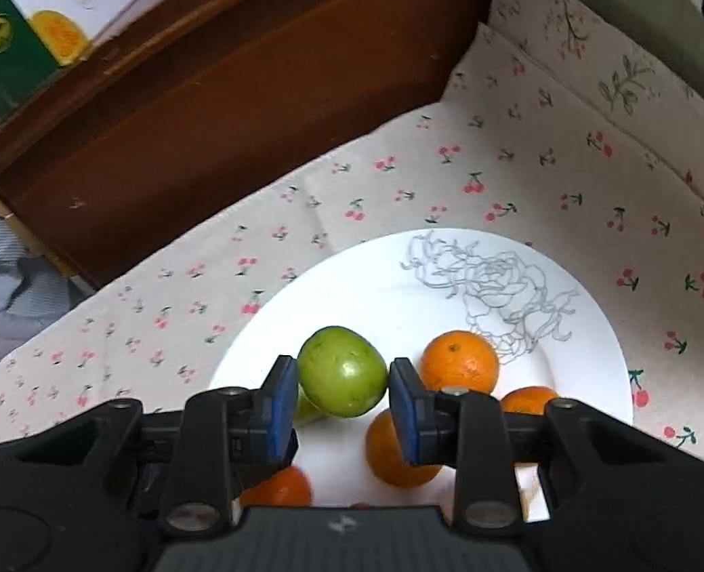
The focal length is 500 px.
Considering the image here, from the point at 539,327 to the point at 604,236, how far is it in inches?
2.53

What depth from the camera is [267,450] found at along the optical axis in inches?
3.82

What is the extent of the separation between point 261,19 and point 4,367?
396 mm

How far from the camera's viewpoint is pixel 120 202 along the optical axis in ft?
1.288

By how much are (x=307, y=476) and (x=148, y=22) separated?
282 millimetres

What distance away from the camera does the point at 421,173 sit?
1.040 ft

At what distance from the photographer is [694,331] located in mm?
182

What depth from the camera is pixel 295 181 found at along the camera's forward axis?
359mm

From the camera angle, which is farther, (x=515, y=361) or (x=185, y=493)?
(x=515, y=361)

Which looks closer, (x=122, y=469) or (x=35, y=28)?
(x=122, y=469)

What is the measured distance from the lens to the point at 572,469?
0.224 ft

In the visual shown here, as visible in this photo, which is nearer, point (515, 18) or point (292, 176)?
point (515, 18)

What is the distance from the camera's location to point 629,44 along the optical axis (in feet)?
0.582

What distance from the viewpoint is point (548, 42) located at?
0.239m

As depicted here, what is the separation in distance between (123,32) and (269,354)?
22.5cm

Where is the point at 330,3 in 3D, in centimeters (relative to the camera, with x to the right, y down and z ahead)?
(-1.3, -18.5, 29.5)

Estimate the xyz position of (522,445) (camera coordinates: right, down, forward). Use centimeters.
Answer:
(3.3, 3.2, 9.1)

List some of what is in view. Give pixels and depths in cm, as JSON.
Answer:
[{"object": "plate", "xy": [415, 282], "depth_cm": 25.8}, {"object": "green fruit", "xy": [340, 371], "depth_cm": 14.5}]
